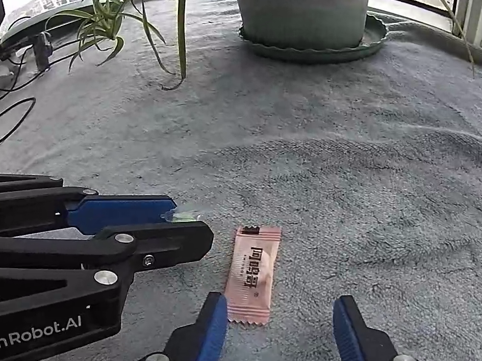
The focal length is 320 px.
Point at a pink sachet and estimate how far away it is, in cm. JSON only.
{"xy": [248, 292], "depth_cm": 13.4}
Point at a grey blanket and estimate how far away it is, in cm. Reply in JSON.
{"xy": [477, 212], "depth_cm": 15.0}
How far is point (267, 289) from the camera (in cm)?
13.5
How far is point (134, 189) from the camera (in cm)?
18.0
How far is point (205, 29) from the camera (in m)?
0.328
